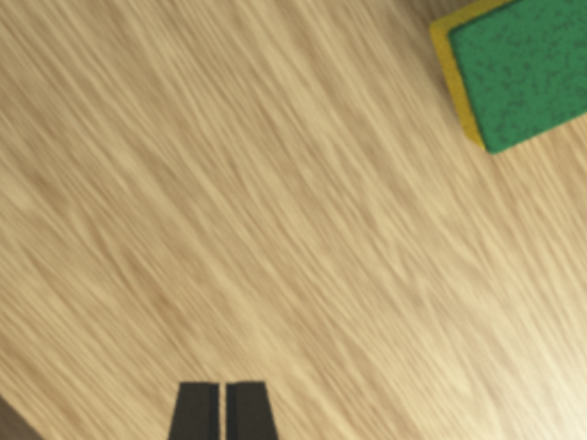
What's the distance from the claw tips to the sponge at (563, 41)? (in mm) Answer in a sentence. That's about 241 mm.
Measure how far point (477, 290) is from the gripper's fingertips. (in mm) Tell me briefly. Estimated at 277 mm.
